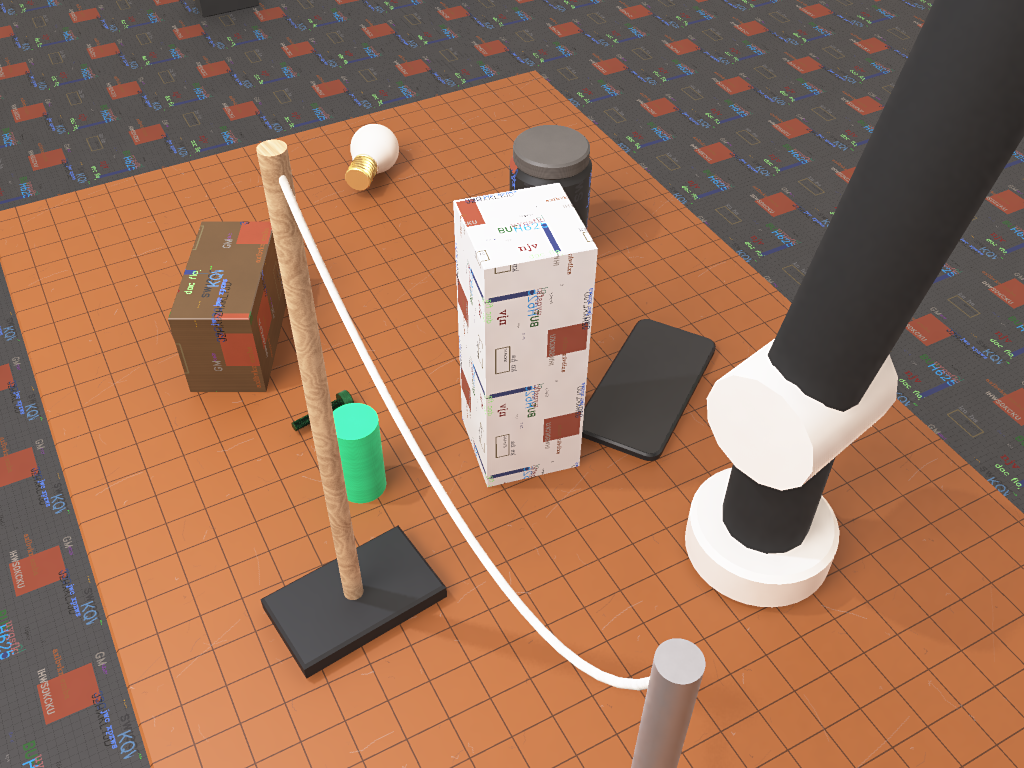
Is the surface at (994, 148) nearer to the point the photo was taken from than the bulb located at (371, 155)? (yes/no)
Yes
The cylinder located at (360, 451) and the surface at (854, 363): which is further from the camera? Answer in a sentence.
That's the cylinder located at (360, 451).
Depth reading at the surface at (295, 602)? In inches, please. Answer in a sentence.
It's 26.1 in away.
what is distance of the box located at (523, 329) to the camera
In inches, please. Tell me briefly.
25.5 in.
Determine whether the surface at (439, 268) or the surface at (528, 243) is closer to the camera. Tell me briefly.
Going with the surface at (528, 243).
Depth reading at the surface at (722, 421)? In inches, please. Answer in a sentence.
The camera is 23.9 in from the surface at (722, 421).
